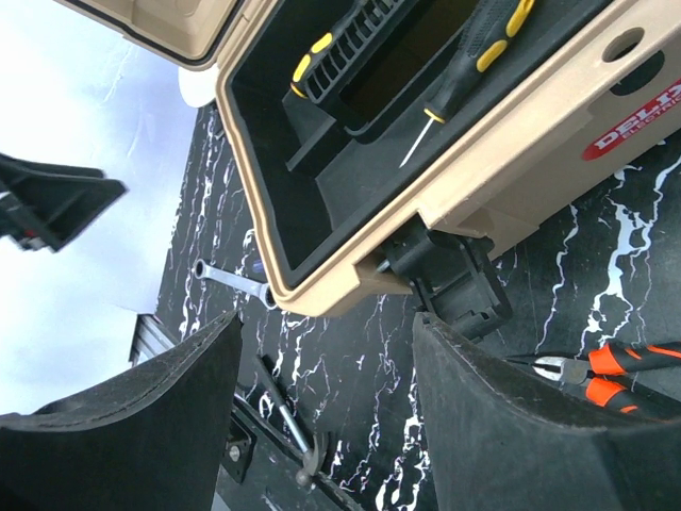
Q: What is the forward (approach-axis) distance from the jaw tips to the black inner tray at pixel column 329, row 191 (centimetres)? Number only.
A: 18.0
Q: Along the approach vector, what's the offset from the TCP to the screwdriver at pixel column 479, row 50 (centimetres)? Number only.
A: 16.1
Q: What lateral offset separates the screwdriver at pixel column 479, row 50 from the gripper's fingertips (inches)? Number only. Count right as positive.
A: +3.3
